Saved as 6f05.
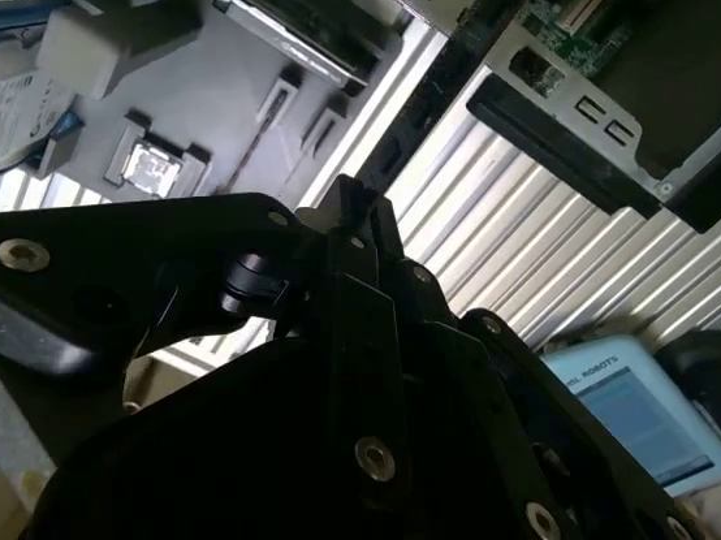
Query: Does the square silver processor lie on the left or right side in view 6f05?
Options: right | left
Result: left
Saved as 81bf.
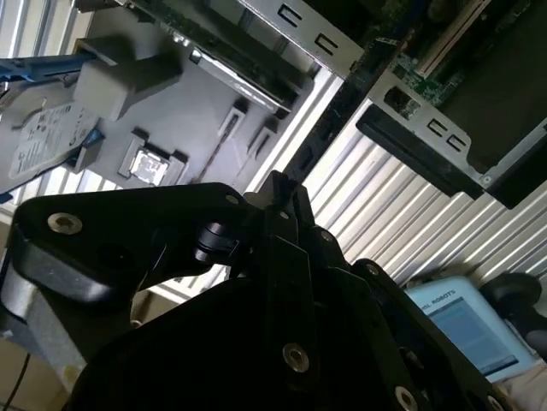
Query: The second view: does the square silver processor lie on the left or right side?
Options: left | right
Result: left
